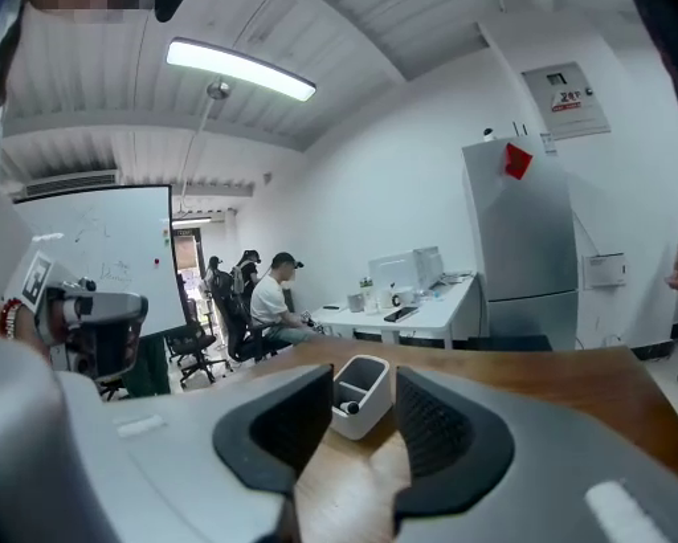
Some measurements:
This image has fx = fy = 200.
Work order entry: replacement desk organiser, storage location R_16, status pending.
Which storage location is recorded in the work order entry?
R_16

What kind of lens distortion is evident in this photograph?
Wide-angle, fisheye-like distortion.

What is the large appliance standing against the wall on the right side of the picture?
It is a refrigerator.

Which is nearer in depth, the spot at pixel <375, 117> or the point at <374, 411>?
point at <374, 411>

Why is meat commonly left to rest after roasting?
Resting allows the juices to redistribute, so that less liquid is lost when the meat is carved.

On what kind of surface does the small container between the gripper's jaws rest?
It rests on a brown, wooden-looking tabletop.

I need to know which is nearer the camera, the spot at pixel <386, 446> or the spot at pixel <184, 232>.
spot at pixel <386, 446>

